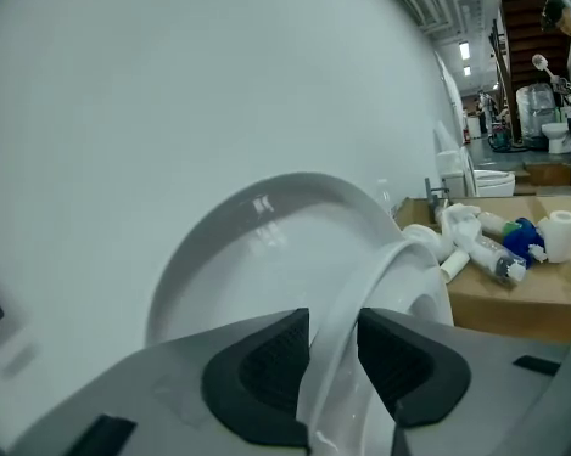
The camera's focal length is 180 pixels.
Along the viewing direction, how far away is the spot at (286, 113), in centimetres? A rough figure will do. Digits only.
40
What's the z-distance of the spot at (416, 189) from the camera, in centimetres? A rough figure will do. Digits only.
85
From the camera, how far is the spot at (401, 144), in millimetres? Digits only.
733
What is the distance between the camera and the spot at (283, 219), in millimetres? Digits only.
173
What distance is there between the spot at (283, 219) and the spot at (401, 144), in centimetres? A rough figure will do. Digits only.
89
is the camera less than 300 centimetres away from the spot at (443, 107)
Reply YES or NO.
YES
